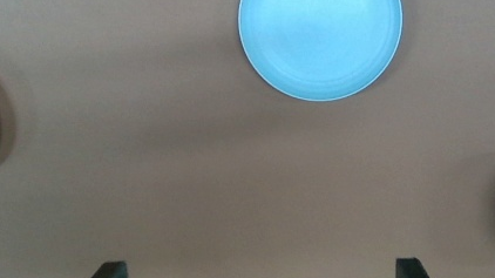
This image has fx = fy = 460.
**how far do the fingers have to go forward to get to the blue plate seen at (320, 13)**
41.7 cm from the fingertips.

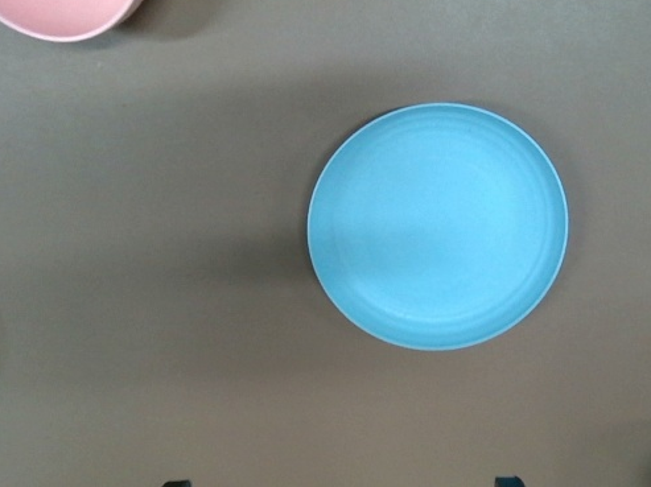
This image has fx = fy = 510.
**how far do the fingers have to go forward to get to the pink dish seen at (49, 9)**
20.9 cm from the fingertips.

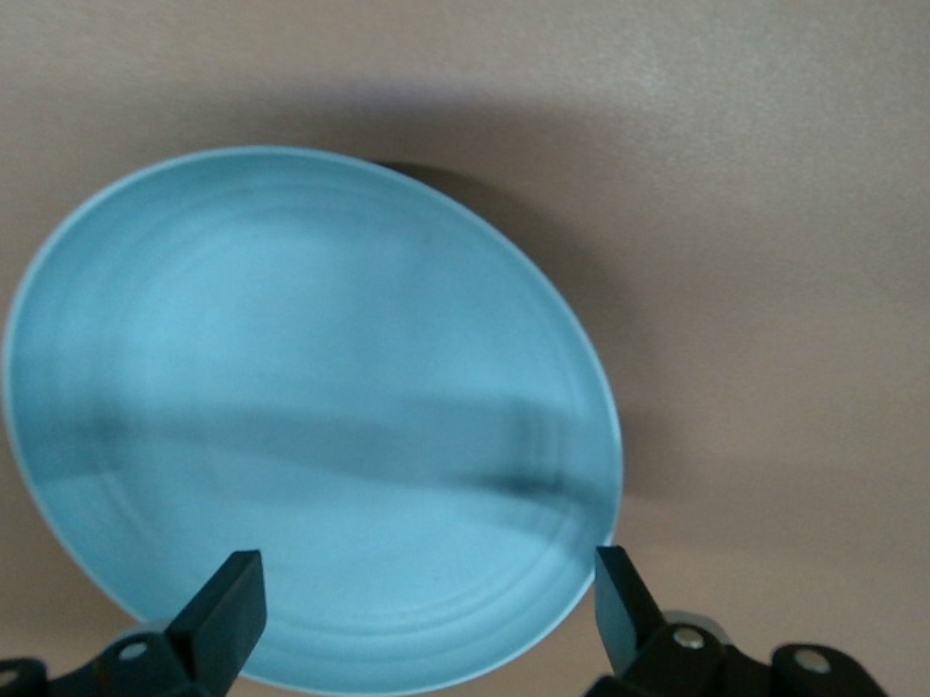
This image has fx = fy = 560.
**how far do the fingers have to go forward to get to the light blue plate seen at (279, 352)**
2.7 cm from the fingertips.

